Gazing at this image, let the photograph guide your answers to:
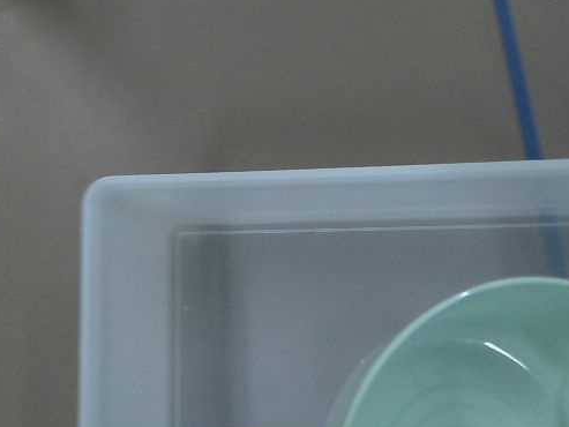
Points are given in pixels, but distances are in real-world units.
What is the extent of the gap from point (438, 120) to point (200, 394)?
0.794ft

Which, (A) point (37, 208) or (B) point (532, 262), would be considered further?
(A) point (37, 208)

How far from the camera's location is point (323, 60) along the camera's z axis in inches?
15.16

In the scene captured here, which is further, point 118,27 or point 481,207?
point 118,27

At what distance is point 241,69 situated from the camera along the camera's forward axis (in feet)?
1.28

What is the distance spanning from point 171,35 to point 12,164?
150mm

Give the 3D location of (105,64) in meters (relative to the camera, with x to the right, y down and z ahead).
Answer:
(-0.134, -0.112, 0.398)

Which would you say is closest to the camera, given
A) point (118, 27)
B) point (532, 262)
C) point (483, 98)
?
point (532, 262)

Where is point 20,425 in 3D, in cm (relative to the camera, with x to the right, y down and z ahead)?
(-17.4, 13.9, 35.3)

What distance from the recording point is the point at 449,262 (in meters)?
0.35

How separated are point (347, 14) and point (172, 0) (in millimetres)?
133

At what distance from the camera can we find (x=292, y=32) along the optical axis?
15.40 inches

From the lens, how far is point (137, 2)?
406mm

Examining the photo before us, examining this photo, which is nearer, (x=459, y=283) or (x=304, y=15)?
(x=459, y=283)

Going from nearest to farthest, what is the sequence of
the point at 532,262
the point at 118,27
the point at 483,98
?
the point at 532,262
the point at 483,98
the point at 118,27

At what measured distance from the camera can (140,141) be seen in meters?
0.39

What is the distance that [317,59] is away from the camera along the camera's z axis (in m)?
0.39

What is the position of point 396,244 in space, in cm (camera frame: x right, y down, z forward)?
(7.4, 2.0, 35.5)

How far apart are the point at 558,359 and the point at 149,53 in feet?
1.08

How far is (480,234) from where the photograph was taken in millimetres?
352

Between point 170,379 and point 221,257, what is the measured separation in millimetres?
84

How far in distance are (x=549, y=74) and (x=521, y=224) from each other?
0.11m

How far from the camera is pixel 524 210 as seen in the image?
0.35m
